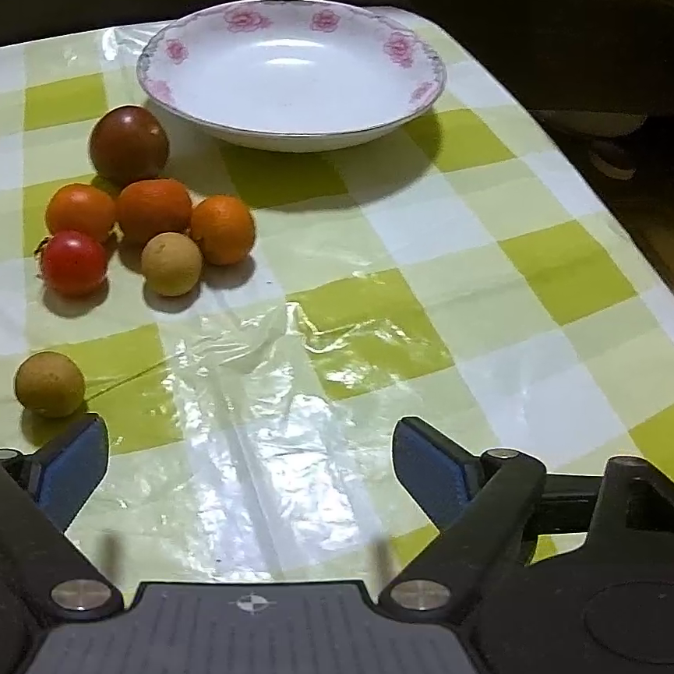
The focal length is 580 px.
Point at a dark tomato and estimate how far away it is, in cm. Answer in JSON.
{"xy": [129, 143], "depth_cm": 27.4}
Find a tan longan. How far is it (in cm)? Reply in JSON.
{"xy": [50, 383], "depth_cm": 19.4}
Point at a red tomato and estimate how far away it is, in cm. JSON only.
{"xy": [73, 262], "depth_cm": 23.4}
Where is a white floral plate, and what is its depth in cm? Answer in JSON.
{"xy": [291, 79], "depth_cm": 35.6}
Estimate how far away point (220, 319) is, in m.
0.239
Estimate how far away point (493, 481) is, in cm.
8.2
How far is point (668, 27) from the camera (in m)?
0.487
